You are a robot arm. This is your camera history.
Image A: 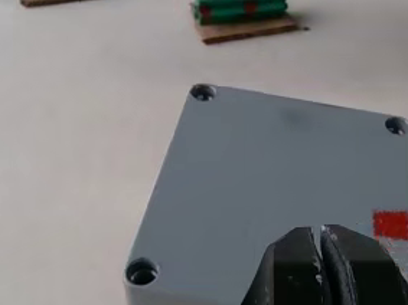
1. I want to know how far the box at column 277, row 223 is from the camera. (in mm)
146
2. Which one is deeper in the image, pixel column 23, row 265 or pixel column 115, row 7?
pixel column 115, row 7
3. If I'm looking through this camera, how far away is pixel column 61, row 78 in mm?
266
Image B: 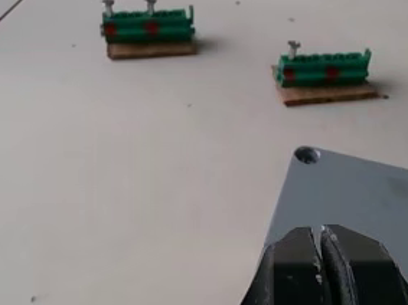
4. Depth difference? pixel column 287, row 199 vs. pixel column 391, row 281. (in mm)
92
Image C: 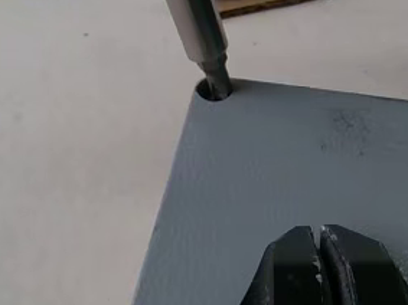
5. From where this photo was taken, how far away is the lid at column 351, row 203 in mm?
106
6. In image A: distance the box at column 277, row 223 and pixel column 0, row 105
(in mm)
156
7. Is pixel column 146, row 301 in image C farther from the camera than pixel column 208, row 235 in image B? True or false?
False.
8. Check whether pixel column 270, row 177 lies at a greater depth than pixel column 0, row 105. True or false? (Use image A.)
False.
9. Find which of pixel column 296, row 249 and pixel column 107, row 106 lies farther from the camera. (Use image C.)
pixel column 107, row 106
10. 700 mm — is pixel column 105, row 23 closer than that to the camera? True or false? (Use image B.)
True.
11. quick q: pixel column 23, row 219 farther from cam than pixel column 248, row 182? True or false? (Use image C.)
True.
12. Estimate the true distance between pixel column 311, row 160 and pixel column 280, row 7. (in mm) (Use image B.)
187
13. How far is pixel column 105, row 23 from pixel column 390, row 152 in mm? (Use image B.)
154
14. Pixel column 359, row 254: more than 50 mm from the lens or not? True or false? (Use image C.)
True.
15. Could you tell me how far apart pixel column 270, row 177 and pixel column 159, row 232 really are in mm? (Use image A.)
35
